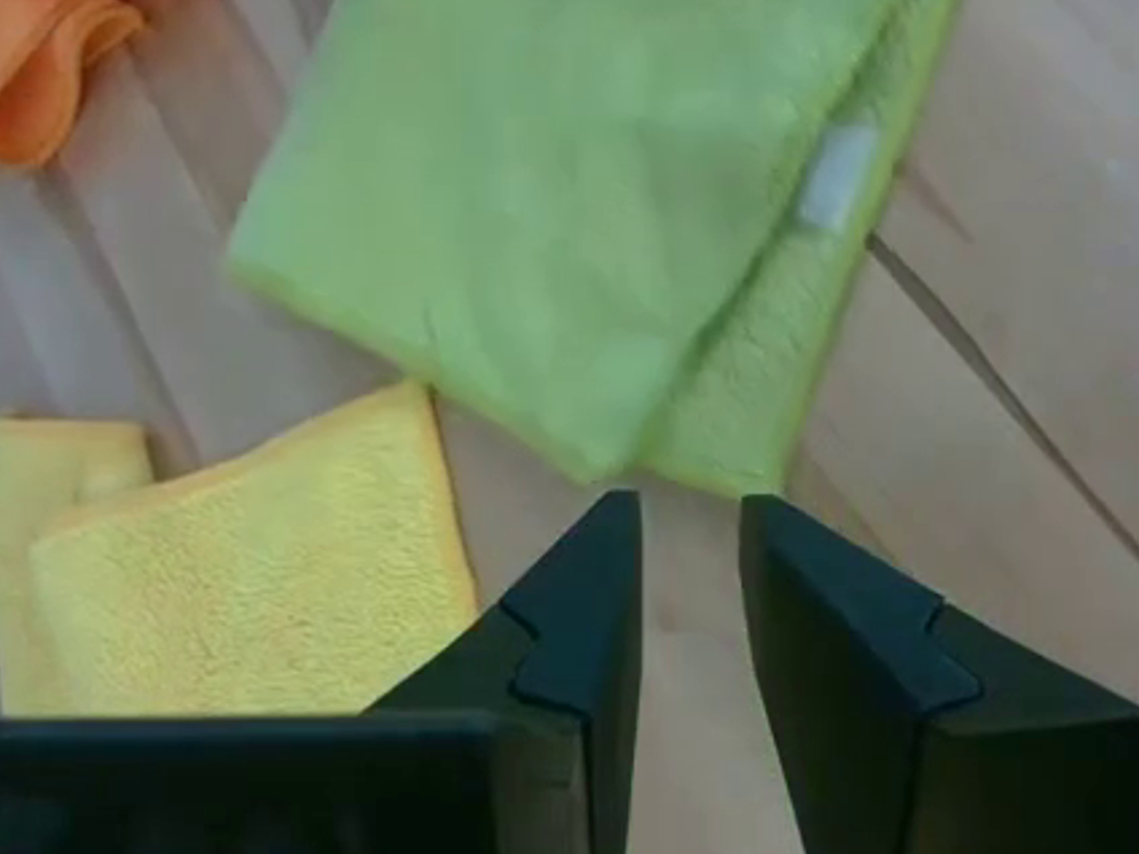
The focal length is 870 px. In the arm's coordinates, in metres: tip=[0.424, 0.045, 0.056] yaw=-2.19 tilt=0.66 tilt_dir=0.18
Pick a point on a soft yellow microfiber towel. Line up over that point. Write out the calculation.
Soft yellow microfiber towel: pixel (248, 586)
Going straight down, the gripper lands at: (847, 505)
Error right in the image ≈ -0.154 m
Error up in the image ≈ -0.025 m
Image right, in the arm's axes = (cos(yaw), sin(yaw)) = (cos(-2.19), sin(-2.19)) = (-0.580, -0.814)
Image up, in the arm's axes = (-sin(yaw), cos(yaw)) = (0.814, -0.580)
Move = error right × image right + error up × image up = -0.154 × (-0.580, -0.814) + (-0.025) × (0.814, -0.580) = (0.069, 0.140) m
Target = tip + move = (0.424, 0.045) + (0.069, 0.140) = (0.493, 0.185) m
Distance to move = √(0.069² + 0.140²) = 0.156 m
Lined up to begin with (within 0.02 m)? 0.156 ≥ 0.02, so no
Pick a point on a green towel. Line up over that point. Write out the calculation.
Green towel: pixel (565, 200)
Going straight down, the gripper lands at: (847, 505)
Error right in the image ≈ -0.061 m
Error up in the image ≈ 0.067 m
Image right, in the arm's axes = (cos(yaw), sin(yaw)) = (cos(-2.19), sin(-2.19)) = (-0.580, -0.814)
Image up, in the arm's axes = (-sin(yaw), cos(yaw)) = (0.814, -0.580)
Move = error right × image right + error up × image up = -0.061 × (-0.580, -0.814) + 0.067 × (0.814, -0.580) = (0.090, 0.011) m
Target = tip + move = (0.424, 0.045) + (0.090, 0.011) = (0.514, 0.056) m
Distance to move = √(0.090² + 0.011²) = 0.091 m
Lined up to begin with (within 0.02 m)? 0.091 ≥ 0.02, so no
